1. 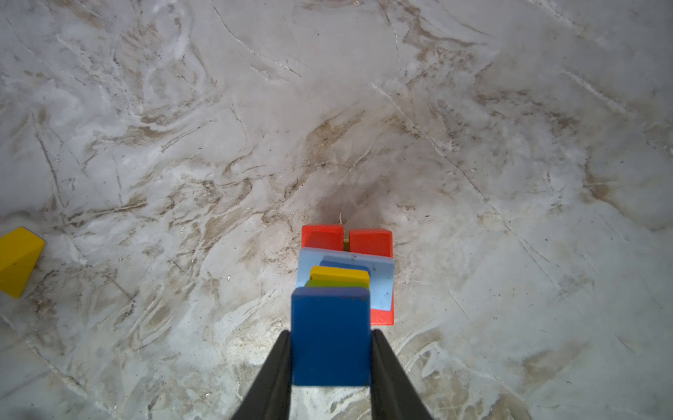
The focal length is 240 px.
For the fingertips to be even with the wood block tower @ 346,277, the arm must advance 3 centimetres.
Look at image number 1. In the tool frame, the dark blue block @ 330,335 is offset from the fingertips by 0 centimetres right, 1 centimetre up and 0 centimetres back.
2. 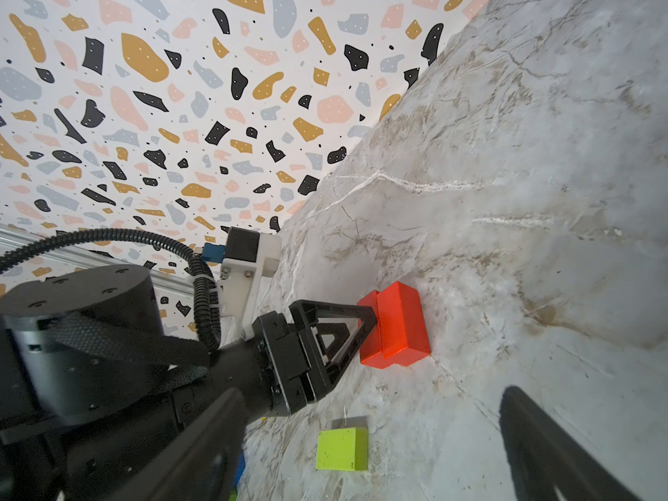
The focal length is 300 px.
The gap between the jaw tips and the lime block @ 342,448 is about 22 centimetres.
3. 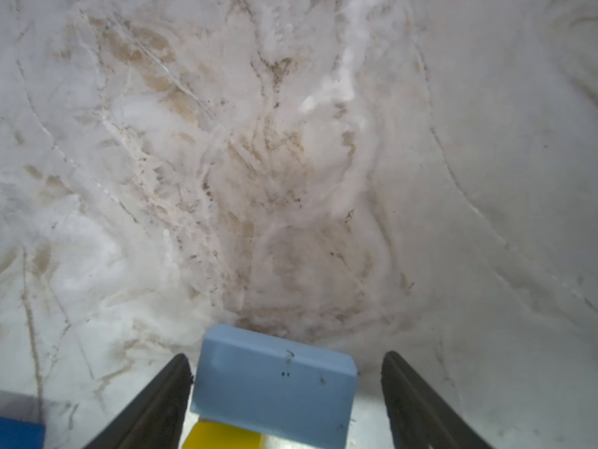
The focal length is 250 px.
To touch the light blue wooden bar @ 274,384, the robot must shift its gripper 0 centimetres left, 1 centimetre down and 0 centimetres back.
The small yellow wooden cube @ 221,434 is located 4 centimetres from the end effector's fingertips.
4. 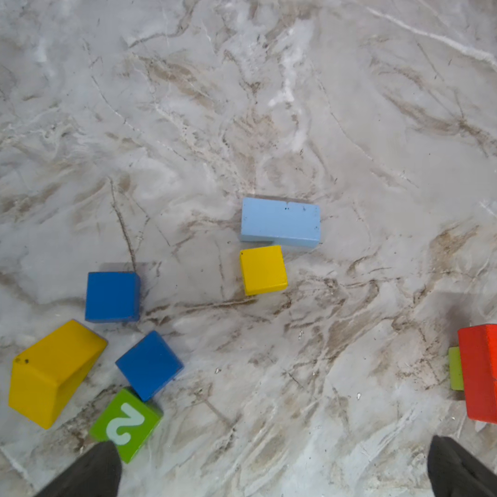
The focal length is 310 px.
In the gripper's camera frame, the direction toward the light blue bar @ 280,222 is up.
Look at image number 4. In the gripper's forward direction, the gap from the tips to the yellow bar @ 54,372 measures 8 centimetres.
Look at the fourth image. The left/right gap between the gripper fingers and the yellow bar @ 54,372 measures 13 centimetres left.
